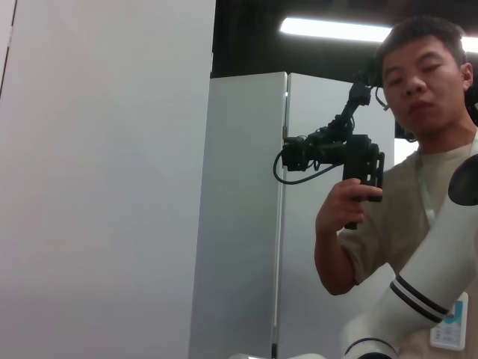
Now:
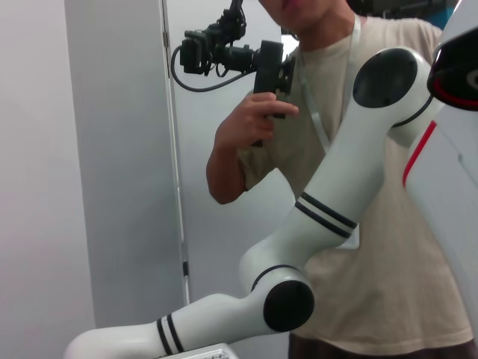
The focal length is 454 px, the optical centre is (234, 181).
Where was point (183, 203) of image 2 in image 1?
[280, 286]
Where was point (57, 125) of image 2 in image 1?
[186, 194]
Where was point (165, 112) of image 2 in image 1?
[275, 198]
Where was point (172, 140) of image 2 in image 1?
[277, 224]
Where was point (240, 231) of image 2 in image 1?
[333, 325]
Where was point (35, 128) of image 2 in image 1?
[169, 194]
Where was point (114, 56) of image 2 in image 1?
[238, 145]
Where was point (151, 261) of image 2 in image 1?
[242, 338]
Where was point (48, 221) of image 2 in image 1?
[164, 273]
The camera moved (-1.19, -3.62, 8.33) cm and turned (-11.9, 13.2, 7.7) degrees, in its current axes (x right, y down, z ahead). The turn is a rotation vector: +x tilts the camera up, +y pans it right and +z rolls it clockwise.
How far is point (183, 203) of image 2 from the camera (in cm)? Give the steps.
Same point in image 1: (280, 286)
Lens distortion: small
With the camera's turn undone = (280, 286) rotated by (11.9, -13.2, -7.7) degrees = (182, 190)
Shift in y = 190 − 203 = -13 px
Pixels from centre = 190 − 181 = 9 px
Depth = (focal length × move down − pixels from centre × move ahead) ÷ shift = (454 × (-3.62) − 9 × 8.33) ÷ (-13) = (-1643.48 − 74.97) ÷ (-13) = -1718.45 ÷ (-13) = 132.2 cm
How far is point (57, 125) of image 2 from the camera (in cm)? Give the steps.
Same point in image 1: (186, 194)
Lens distortion: small
With the camera's turn undone = (186, 194) rotated by (11.9, -13.2, -7.7) degrees = (70, 111)
Shift in y = 111 − 125 = -14 px
Pixels from centre = 111 − 181 = -70 px
Depth = (focal length × move down − pixels from centre × move ahead) ÷ shift = (454 × (-3.62) − (-70) × 8.33) ÷ (-14) = (-1643.48 − (-583.1)) ÷ (-14) = -1060.38 ÷ (-14) = 75.7 cm
